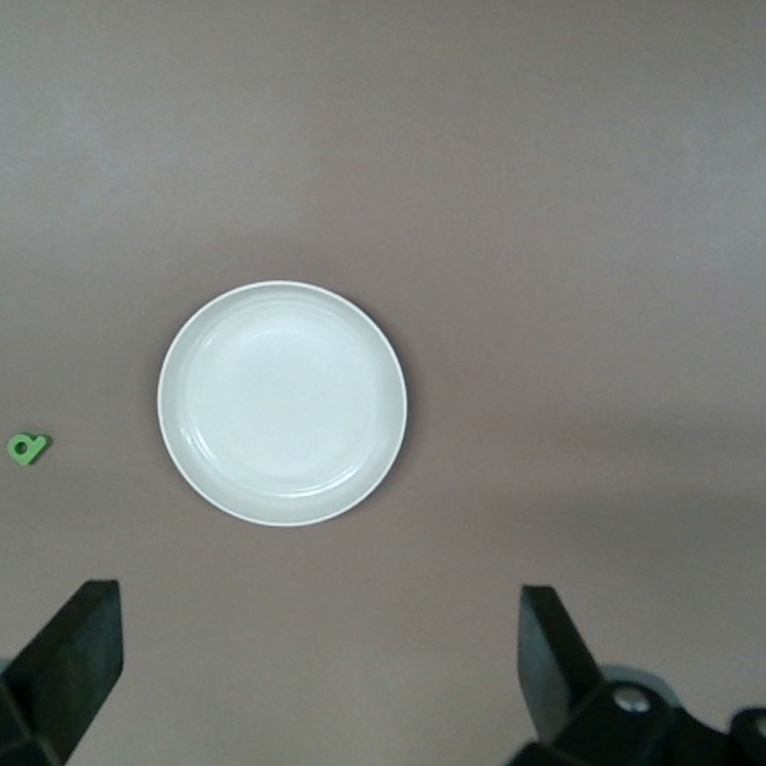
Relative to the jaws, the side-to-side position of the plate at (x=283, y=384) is 5.7 centimeters left.
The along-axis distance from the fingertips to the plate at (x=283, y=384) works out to 39.5 centimeters.
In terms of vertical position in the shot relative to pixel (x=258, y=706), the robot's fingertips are further up.
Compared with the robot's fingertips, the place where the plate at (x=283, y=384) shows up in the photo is higher.
